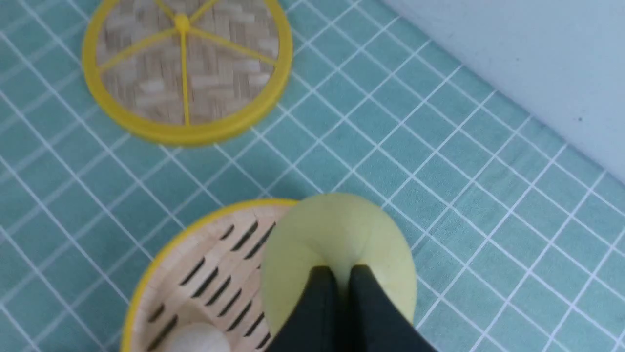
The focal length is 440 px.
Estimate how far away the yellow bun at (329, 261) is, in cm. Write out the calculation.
Actual span ≈ 4.4 cm
Opposite edges: (261, 267), (411, 254)
Span in the image = √((411 - 261)² + (267 - 254)²) = 151 px
Depth = focal length · actual span / span in the image = 440 · 4.4 / 151 = 12.8 cm
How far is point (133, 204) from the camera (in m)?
0.44
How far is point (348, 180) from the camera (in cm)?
44.7
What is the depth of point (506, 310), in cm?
40.9
